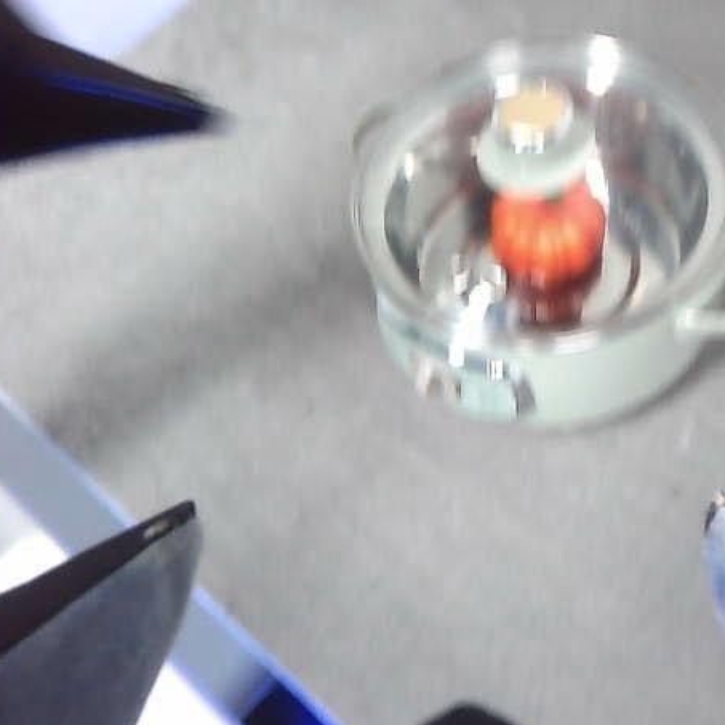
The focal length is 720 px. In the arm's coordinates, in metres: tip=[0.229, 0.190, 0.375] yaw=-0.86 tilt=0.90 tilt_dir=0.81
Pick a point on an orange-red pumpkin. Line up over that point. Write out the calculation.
Orange-red pumpkin: pixel (548, 236)
Spot straight below the gripper: (520, 713)
Offset right in the picture ≈ 0.031 m
Offset up in the picture ≈ 0.274 m
Picture right, in the arm's axes = (cos(yaw), sin(yaw)) = (cos(-0.86), sin(-0.86)) = (0.652, -0.758)
Picture up, in the arm's axes = (-sin(yaw), cos(yaw)) = (0.758, 0.652)
Move = offset right × picture right + offset up × picture up = 0.031 × (0.652, -0.758) + 0.274 × (0.758, 0.652) = (0.228, 0.155) m
Target = tip + move = (0.229, 0.190) + (0.228, 0.155) = (0.457, 0.345) m
Length of the move = √(0.228² + 0.155²) = 0.276 m
Lined up already (within 0.02 m)? 0.276 ≥ 0.02, so no
